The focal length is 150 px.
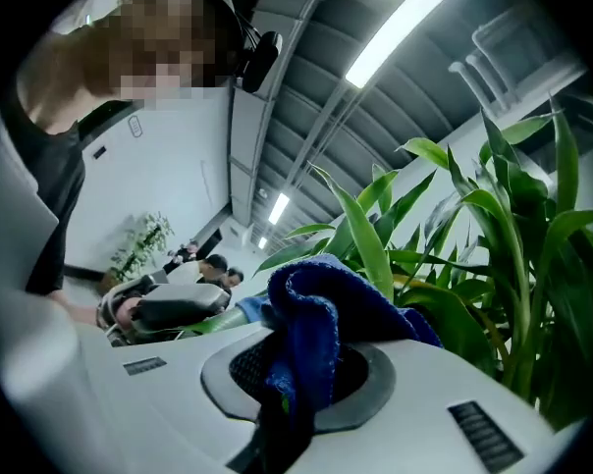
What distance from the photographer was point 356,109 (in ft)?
4.727

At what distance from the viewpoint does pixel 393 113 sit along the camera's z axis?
125.2 cm

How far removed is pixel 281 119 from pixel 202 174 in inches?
84.05

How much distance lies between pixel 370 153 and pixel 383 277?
227.6 centimetres

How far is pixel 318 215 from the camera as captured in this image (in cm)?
342.5

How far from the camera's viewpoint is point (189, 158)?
229.4 cm

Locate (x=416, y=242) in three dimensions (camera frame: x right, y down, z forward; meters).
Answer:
(0.213, 0.010, 0.219)

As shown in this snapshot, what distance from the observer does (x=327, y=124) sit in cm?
178.0

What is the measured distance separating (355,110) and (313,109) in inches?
22.95

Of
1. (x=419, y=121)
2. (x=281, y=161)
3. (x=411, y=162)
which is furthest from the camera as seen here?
(x=281, y=161)

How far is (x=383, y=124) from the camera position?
1415 mm

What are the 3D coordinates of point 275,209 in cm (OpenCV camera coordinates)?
(-52.1, -67.7, 361.2)

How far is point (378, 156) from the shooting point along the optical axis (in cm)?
175.2

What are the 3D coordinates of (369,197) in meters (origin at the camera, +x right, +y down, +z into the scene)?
(0.160, -0.087, 0.300)

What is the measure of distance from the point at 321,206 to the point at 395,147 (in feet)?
6.030

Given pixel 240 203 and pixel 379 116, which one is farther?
pixel 240 203

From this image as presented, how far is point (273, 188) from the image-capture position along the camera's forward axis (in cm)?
352.7

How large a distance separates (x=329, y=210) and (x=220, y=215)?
3946mm

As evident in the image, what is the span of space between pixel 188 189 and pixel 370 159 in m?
3.594

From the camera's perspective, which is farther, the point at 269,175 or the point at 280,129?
the point at 269,175

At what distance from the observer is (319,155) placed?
2.242m

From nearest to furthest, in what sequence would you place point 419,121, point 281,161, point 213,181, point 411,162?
point 419,121 < point 411,162 < point 281,161 < point 213,181

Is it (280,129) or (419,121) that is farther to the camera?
(280,129)
